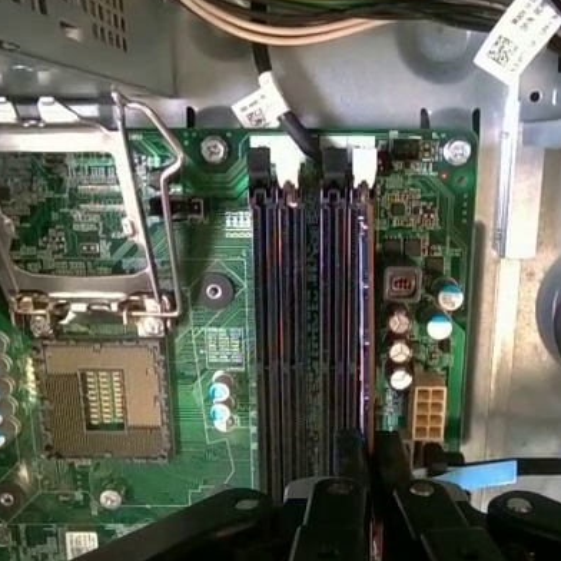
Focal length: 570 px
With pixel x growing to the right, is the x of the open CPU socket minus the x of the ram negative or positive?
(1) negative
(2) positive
1
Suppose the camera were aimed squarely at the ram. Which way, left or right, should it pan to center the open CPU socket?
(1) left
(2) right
1
